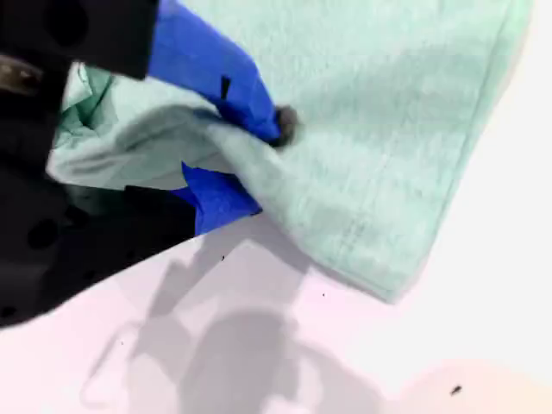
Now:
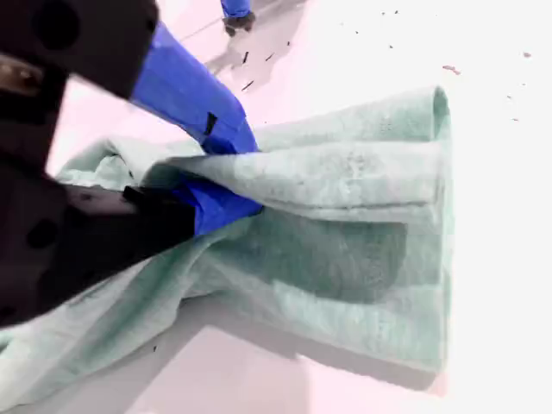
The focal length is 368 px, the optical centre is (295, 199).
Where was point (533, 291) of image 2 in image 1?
out of view
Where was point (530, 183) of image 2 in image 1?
out of view
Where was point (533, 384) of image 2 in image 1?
out of view
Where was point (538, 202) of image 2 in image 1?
out of view
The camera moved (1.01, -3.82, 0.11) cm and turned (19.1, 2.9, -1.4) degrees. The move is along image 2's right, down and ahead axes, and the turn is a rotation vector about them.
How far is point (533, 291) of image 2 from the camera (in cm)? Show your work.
Same point in image 1: out of view, so can't triangulate
Depth ≈ 12.1 cm
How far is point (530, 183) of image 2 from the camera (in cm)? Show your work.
Same point in image 1: out of view, so can't triangulate
Depth ≈ 14.3 cm
